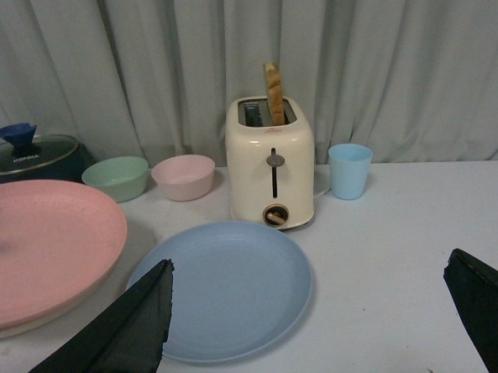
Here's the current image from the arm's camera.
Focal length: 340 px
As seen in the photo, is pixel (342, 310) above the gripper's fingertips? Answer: No.
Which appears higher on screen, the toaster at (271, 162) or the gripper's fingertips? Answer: The toaster at (271, 162) is higher in the picture.
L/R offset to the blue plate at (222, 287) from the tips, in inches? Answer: The lateral move that lines the hand up with the blue plate at (222, 287) is 2.7 in to the left.
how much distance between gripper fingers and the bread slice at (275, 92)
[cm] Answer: Straight-line range from the fingertips to the bread slice at (275, 92): 43.8 cm.
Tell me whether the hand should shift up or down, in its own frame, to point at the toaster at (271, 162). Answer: To aim directly at the toaster at (271, 162), the end effector must shift, in its own frame, down.
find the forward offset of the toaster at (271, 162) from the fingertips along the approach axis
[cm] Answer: For the fingertips to be even with the toaster at (271, 162), the arm must advance 32.7 cm.
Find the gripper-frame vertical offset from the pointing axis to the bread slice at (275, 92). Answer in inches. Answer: In the tool frame, the vertical correction needed to align with the bread slice at (275, 92) is 2.4 in down.
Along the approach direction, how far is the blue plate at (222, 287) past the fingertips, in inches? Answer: Looking down the gripper's axis, the fingertips are behind the blue plate at (222, 287) by 9.1 in.
